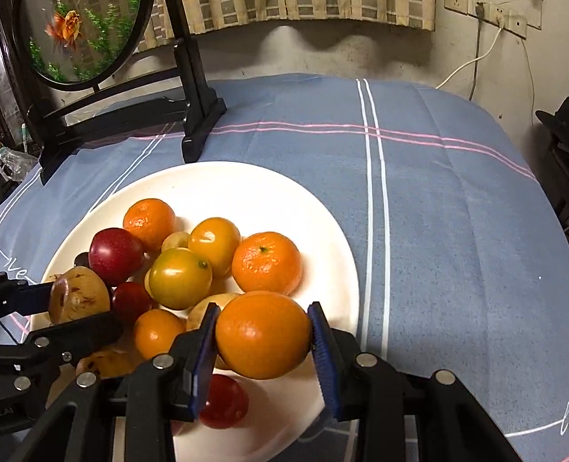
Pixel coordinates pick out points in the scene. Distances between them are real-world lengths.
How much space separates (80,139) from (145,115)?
16.8 centimetres

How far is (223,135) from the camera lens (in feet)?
1.086

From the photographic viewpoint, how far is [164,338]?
0.432 ft

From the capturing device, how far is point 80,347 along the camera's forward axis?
0.290 ft

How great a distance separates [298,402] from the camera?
4.56 inches

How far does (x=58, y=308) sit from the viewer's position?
3.99 inches

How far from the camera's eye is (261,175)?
22.0 cm

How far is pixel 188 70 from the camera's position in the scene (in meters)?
0.283

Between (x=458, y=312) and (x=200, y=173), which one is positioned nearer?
(x=458, y=312)

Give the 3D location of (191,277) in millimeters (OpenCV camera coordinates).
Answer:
(-51, 26, 143)

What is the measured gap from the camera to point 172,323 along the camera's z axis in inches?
5.41

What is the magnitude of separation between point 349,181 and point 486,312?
0.159 m

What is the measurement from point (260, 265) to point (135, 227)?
0.348 feet

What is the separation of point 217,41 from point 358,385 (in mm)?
1056

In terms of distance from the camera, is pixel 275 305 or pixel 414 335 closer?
pixel 275 305

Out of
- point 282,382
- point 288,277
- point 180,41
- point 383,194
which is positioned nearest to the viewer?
point 282,382

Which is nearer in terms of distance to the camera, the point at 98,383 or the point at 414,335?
the point at 98,383

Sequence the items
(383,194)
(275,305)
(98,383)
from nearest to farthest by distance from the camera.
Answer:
(98,383) < (275,305) < (383,194)

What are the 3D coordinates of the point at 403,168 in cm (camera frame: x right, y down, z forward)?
(11.6, -6.1, 23.8)

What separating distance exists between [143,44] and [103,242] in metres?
0.944

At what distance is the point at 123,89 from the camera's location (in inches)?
12.07

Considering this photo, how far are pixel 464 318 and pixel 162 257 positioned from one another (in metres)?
0.198

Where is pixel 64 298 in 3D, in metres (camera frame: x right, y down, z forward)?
(-0.112, 0.034, 0.101)
